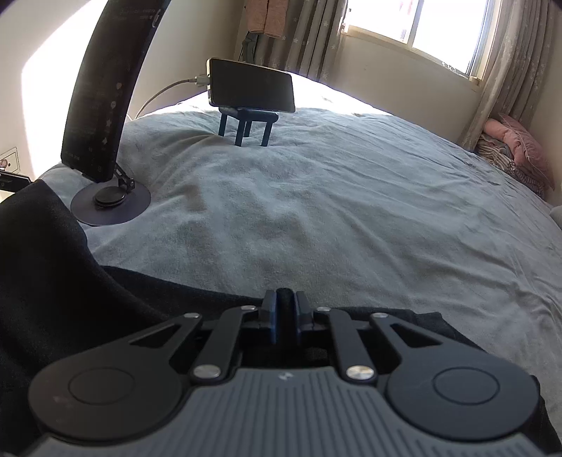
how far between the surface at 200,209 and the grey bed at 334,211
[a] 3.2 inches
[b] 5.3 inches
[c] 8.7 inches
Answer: [b]
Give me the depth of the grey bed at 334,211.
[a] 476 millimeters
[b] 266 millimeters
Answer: [b]
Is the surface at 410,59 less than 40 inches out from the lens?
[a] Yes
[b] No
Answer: [b]
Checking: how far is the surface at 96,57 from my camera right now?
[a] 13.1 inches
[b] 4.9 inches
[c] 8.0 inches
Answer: [b]
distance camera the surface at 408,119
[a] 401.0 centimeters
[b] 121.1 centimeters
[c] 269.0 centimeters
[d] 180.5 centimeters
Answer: [d]
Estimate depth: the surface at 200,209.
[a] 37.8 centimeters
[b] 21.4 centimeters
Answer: [b]
